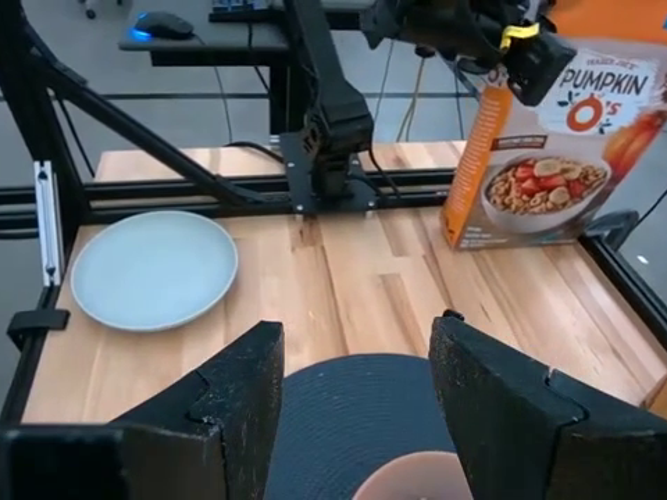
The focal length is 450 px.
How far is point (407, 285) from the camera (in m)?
0.585
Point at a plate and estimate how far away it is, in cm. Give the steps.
Position in the image: (154, 268)
Opposite edges: (71, 271), (235, 271)
Apparent size = 235 - 71 = 164 px
Real size ≈ 19.5 cm
Depth = focal length * real size / apparent size = 450 * 19.5 / 164 = 53.5 cm
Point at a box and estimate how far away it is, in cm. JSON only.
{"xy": [550, 154], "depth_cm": 52.9}
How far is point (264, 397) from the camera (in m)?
0.082
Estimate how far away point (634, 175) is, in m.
2.408
